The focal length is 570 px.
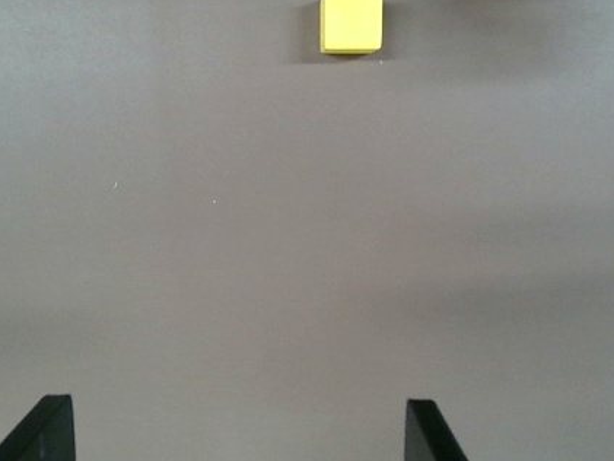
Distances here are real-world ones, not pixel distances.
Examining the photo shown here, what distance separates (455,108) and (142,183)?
0.314 m

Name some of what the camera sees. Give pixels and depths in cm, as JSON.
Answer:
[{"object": "block", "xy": [352, 21], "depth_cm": 47.4}]

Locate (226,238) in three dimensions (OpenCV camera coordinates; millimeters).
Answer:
(-81, 8, 563)

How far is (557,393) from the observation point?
2.021 ft

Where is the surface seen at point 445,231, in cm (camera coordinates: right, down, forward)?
(13.8, 0.0, 57.2)

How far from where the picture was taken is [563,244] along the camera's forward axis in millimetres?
581

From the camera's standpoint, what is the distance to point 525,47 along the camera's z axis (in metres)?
0.538

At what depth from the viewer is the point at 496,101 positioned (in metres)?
0.547

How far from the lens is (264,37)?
52.4 centimetres

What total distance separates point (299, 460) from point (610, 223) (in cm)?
40.6

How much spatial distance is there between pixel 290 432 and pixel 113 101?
0.388m

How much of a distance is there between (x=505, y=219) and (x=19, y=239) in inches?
19.18

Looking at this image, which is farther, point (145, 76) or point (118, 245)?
point (118, 245)

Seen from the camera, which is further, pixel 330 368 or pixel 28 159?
pixel 330 368

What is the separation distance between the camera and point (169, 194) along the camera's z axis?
55.1 cm

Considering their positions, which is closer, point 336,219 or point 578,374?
point 336,219

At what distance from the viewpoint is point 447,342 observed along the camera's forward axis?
59.8 centimetres

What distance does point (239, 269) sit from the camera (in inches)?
22.46
